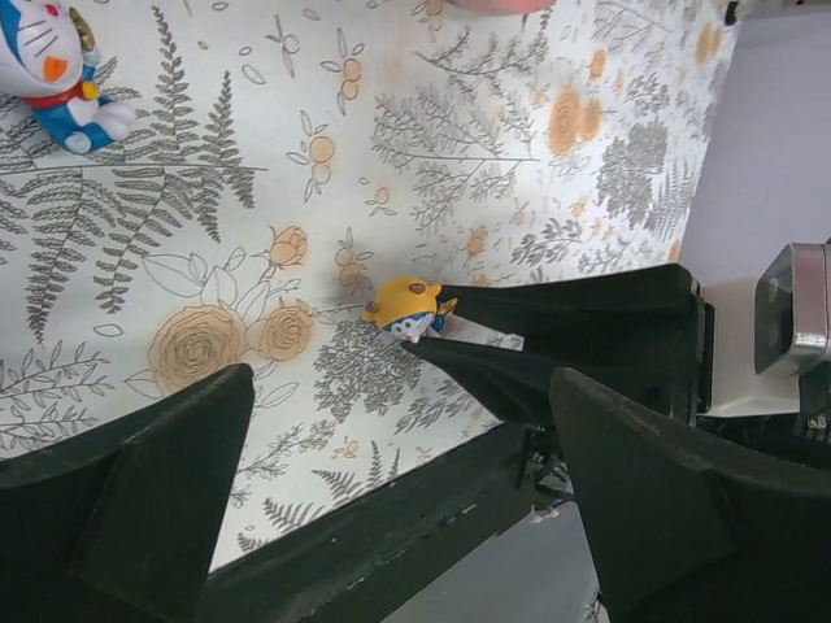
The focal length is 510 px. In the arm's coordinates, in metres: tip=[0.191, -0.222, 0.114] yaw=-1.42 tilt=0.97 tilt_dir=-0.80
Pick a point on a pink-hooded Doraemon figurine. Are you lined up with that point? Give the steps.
Pink-hooded Doraemon figurine: at (49, 57)
Going straight down, the gripper lands at: (227, 305)
Error right in the image ≈ -0.052 m
Error up in the image ≈ 0.085 m
Image right, in the arm's axes = (cos(yaw), sin(yaw)) = (cos(-1.42), sin(-1.42)) = (0.150, -0.989)
Image up, in the arm's axes = (-sin(yaw), cos(yaw)) = (0.989, 0.150)
Move = error right * image right + error up * image up = -0.052 * (0.150, -0.989) + 0.085 * (0.989, 0.150) = (0.076, 0.064) m
Goal = tip + move = (0.191, -0.222) + (0.076, 0.064) = (0.267, -0.158) m
Length of the move = sqrt(0.076^2 + 0.064^2) = 0.099 m
Lined up (within 0.02 m)? 0.099 >= 0.02, so no
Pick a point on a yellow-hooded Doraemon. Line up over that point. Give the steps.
Yellow-hooded Doraemon: at (405, 308)
Going straight down, the gripper lands at: (227, 305)
Error right in the image ≈ 0.060 m
Error up in the image ≈ -0.007 m
Image right, in the arm's axes = (cos(yaw), sin(yaw)) = (cos(-1.42), sin(-1.42)) = (0.150, -0.989)
Image up, in the arm's axes = (-sin(yaw), cos(yaw)) = (0.989, 0.150)
Move = error right * image right + error up * image up = 0.060 * (0.150, -0.989) + (-0.007) * (0.989, 0.150) = (0.002, -0.060) m
Goal = tip + move = (0.191, -0.222) + (0.002, -0.060) = (0.193, -0.282) m
Length of the move = sqrt(0.002^2 + (-0.060)^2) = 0.060 m
Lined up before moving (within 0.02 m)? 0.060 >= 0.02, so no
